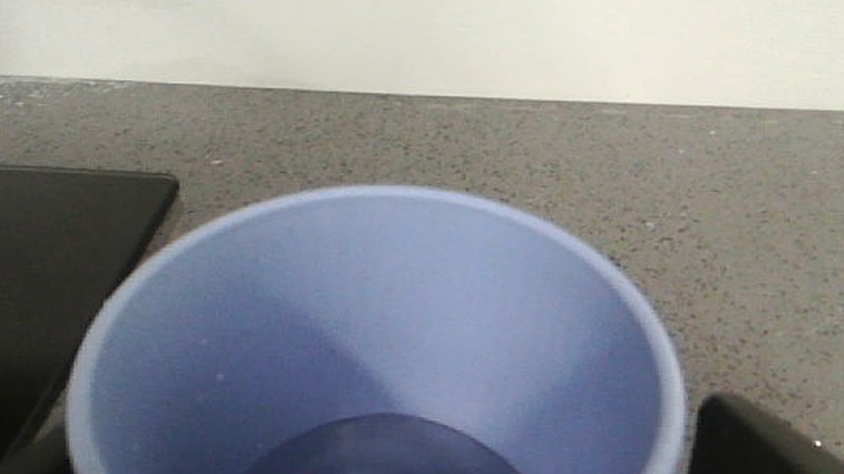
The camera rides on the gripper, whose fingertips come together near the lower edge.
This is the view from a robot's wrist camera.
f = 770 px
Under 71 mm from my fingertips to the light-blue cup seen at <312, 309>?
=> yes
